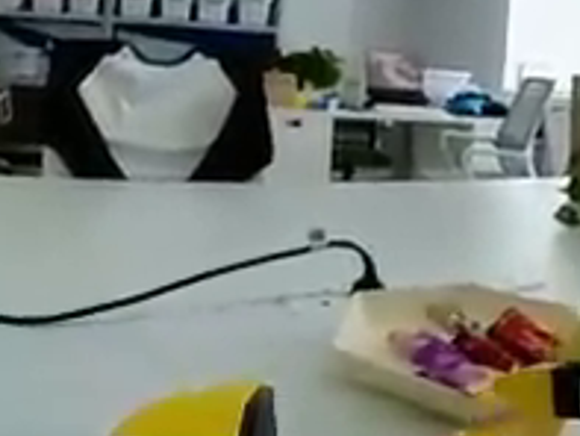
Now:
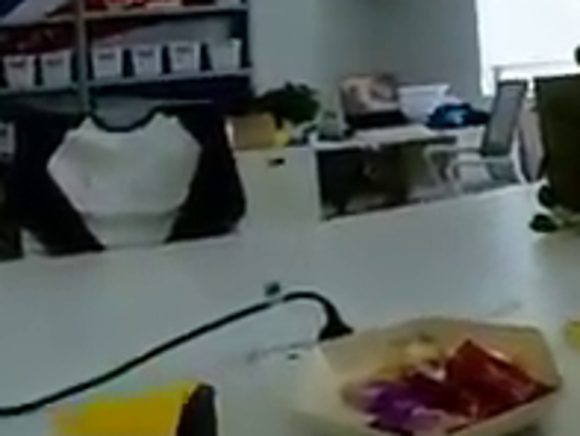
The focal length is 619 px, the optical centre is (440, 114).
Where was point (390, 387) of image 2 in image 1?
[434, 341]
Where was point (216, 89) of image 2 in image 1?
[241, 43]
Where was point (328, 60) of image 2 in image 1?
[356, 31]
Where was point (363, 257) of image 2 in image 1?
[393, 220]
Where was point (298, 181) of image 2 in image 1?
[313, 143]
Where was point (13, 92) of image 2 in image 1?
[36, 16]
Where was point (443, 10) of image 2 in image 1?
[477, 0]
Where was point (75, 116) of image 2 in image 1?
[107, 45]
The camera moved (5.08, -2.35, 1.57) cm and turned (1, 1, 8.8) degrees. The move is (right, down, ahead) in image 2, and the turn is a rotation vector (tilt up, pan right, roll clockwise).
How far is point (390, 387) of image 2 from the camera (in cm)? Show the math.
In image 1: (434, 341)
Lens distortion: too large to triangulate
Depth by eye ~ 42.9 cm
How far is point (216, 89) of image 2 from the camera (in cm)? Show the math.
In image 1: (241, 43)
Lens distortion: too large to triangulate
Depth by eye ~ 479.7 cm
